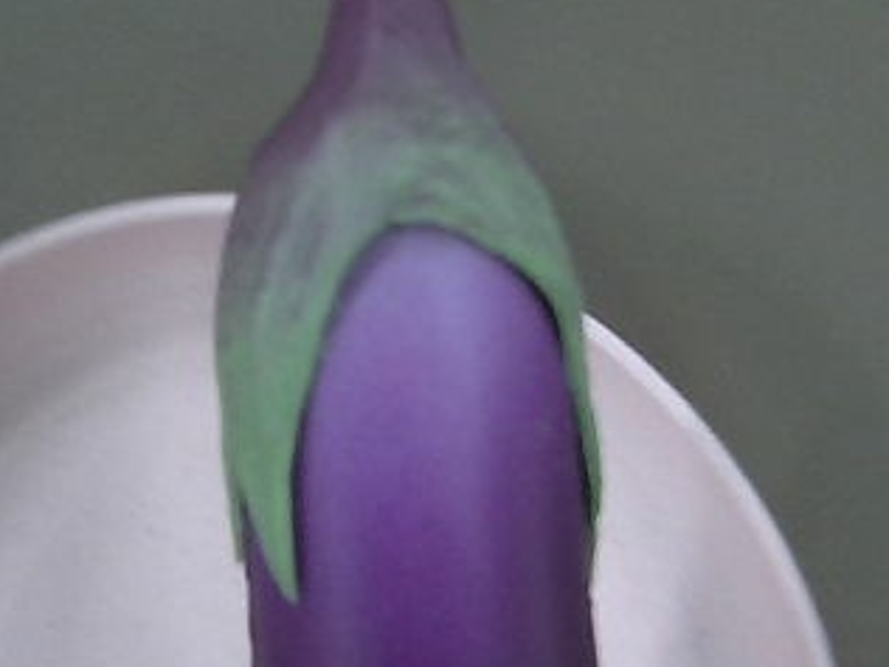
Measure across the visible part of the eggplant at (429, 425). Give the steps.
Actual size ≈ 3.4 cm
Edge pixels: (227, 436), (589, 418)
Size in pixels = √((589 − 227)² + (436 − 418)²) = 362 px
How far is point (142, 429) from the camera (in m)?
0.26
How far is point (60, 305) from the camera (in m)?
0.26
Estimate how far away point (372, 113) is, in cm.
12.5
